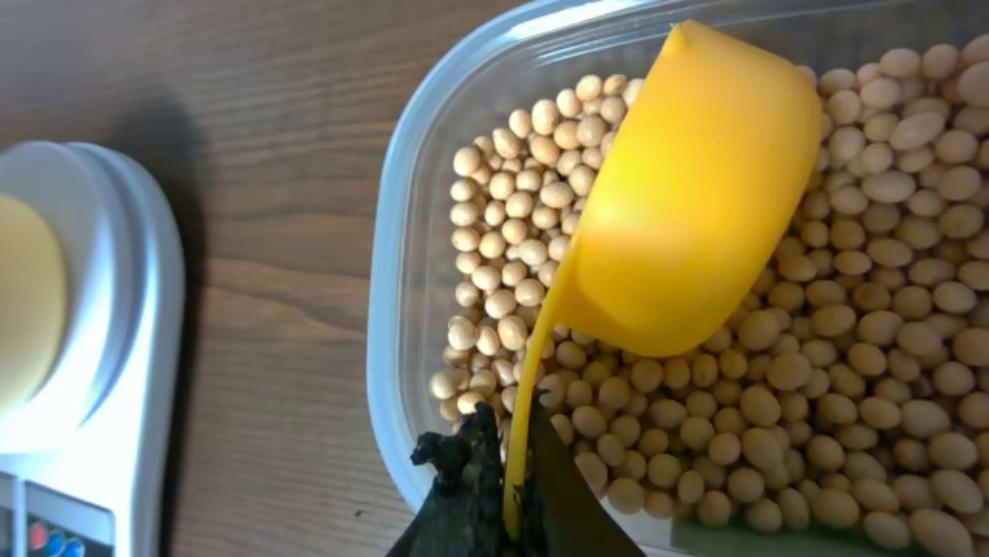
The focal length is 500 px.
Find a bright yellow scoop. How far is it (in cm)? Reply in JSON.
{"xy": [705, 172], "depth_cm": 8.4}
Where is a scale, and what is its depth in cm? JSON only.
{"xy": [84, 435], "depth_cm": 21.7}
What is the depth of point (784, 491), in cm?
9.6
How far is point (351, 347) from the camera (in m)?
0.198
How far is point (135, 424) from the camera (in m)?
0.209
